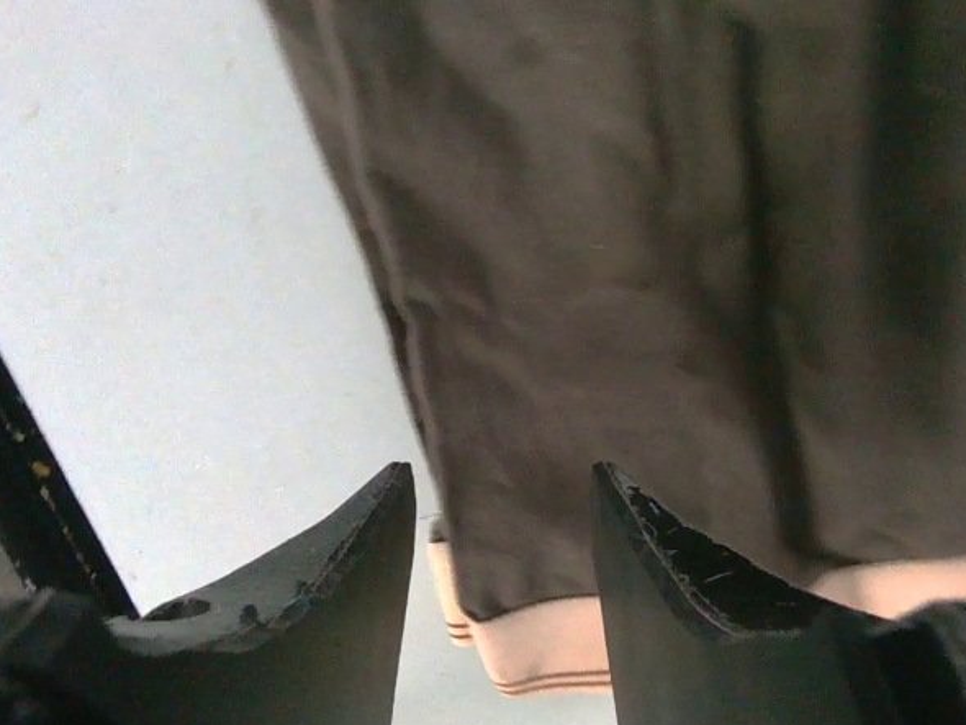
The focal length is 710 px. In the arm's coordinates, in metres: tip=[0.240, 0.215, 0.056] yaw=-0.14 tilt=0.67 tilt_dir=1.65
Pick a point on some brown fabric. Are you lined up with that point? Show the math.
Brown fabric: pixel (683, 192)
Spot straight below the gripper: (520, 439)
Error right in the picture ≈ 0.036 m
Error up in the picture ≈ 0.059 m
Picture right, in the arm's axes = (cos(yaw), sin(yaw)) = (cos(-0.14), sin(-0.14)) = (0.990, -0.140)
Picture up, in the arm's axes = (-sin(yaw), cos(yaw)) = (0.140, 0.990)
Move = error right · picture right + error up · picture up = 0.036 · (0.990, -0.140) + 0.059 · (0.140, 0.990) = (0.044, 0.053) m
New position = tip + move = (0.240, 0.215) + (0.044, 0.053) = (0.284, 0.268) m
Distance to move = √(0.044² + 0.053²) = 0.069 m
Lined up (within 0.02 m)? 0.069 ≥ 0.02, so no
